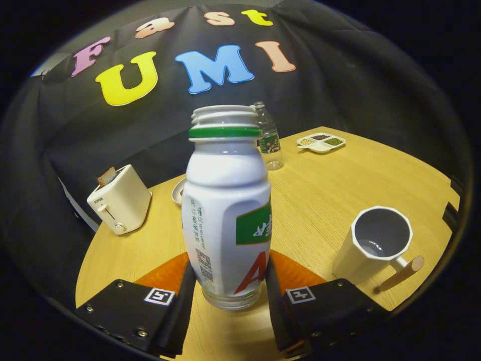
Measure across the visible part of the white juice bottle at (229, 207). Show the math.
True span ≈ 4.9 cm
Endpoints: (181, 209), (270, 206)
Span in pixels = √((270 - 181)² + (209 - 206)²) = 89 px
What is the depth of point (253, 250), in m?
0.085
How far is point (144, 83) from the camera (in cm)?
51.8
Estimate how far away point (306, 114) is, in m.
0.823
